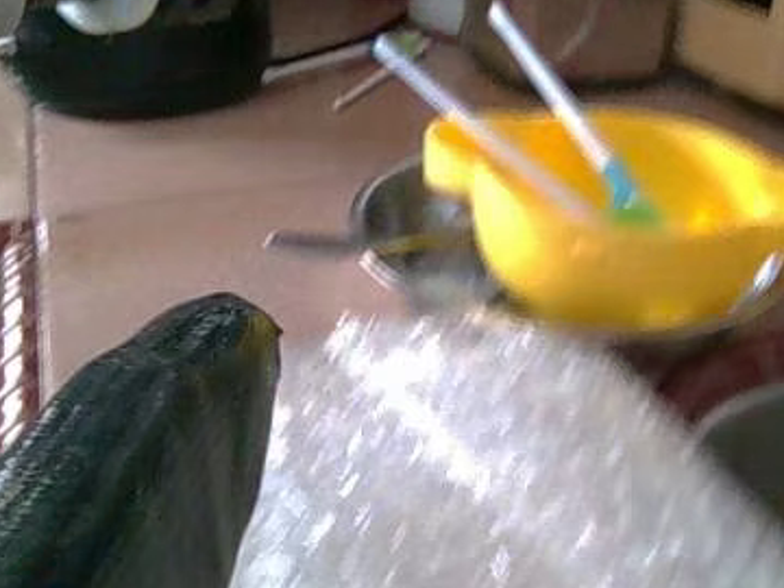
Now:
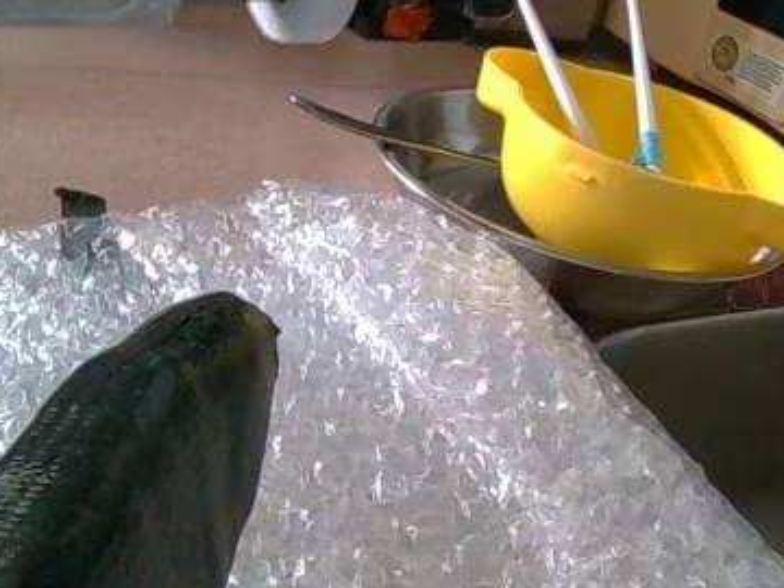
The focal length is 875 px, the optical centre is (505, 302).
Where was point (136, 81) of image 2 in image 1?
[216, 205]
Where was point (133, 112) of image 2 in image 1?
[216, 240]
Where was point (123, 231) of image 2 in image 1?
hidden
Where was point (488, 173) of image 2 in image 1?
hidden
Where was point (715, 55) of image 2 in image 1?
out of view
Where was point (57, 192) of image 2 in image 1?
hidden
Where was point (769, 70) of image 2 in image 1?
out of view
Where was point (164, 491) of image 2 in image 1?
on the gripper
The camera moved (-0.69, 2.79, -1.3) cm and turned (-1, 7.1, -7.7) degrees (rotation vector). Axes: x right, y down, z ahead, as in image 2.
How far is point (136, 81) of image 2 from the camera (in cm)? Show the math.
Match in image 1: (216, 205)
Lens distortion: small
Without the rotation = (216, 205) rotated by (1, -7.1, 7.7) degrees = (107, 137)
Parallax in y = 137 − 81 = 56 px
Pixels from centre = 137 − 302 = -165 px
Depth = (focal length × move down − pixels from centre × move ahead) / parallax = (875 × 2.79 − (-165) × (-1.3)) / 56 = (2441.25 − 214.5) / 56 = 2226.75 / 56 = 39.8 cm
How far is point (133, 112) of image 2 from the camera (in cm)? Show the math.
Match in image 1: (216, 240)
Lens distortion: small
Without the rotation = (216, 240) rotated by (1, -7.1, 7.7) degrees = (102, 173)
Parallax in y = 173 − 112 = 61 px
Pixels from centre = 173 − 302 = -129 px
Depth = (focal length × move down − pixels from centre × move ahead) / parallax = (875 × 2.79 − (-129) × (-1.3)) / 61 = (2441.25 − 167.7) / 61 = 2273.55 / 61 = 37.3 cm
